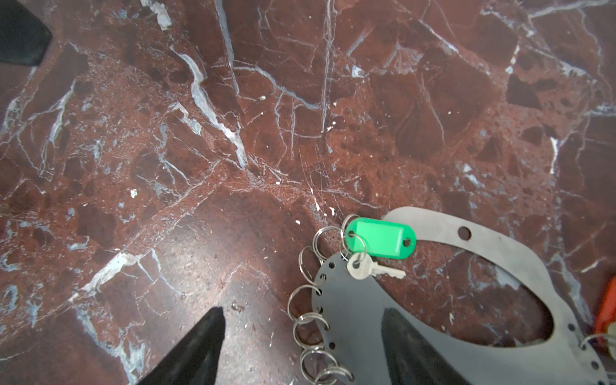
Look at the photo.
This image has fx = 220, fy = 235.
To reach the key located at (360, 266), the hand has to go right.
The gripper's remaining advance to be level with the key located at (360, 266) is 43 millimeters.
